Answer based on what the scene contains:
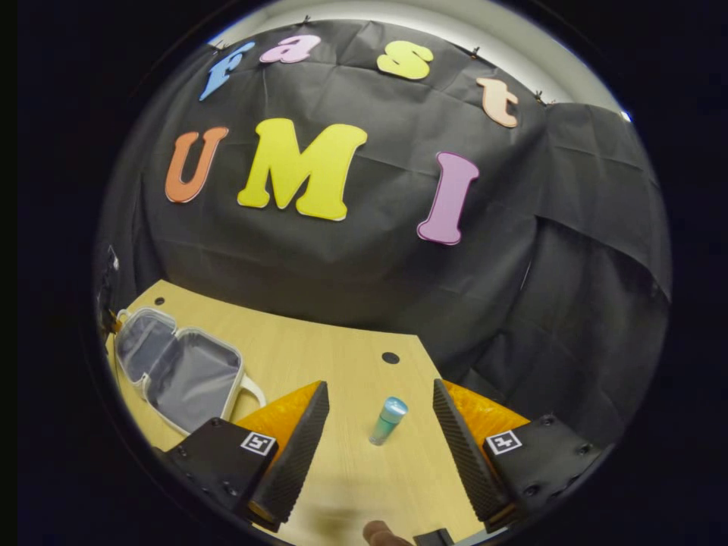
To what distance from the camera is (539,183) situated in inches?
29.14

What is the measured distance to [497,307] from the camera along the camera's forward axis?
86.4 cm

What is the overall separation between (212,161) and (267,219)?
295 mm

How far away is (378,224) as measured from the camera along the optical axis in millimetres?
711

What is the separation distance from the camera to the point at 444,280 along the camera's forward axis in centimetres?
80.5

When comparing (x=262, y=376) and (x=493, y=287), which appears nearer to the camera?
(x=262, y=376)

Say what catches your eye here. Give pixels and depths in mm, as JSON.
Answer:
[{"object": "skin care bottle", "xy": [387, 422], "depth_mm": 326}]

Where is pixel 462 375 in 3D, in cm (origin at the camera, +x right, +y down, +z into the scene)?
(44.2, 51.9, 97.4)

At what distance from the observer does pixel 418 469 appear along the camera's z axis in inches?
12.84

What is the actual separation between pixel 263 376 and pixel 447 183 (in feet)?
2.55

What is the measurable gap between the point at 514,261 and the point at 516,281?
9.8cm

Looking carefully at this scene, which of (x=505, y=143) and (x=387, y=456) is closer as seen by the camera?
(x=387, y=456)

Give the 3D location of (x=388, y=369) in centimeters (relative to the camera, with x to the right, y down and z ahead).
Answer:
(6.7, 30.3, 64.5)

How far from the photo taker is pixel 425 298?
2.679ft

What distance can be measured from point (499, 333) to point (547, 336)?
22.6 cm

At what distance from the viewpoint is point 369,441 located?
0.39m

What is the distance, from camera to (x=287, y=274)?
736 mm
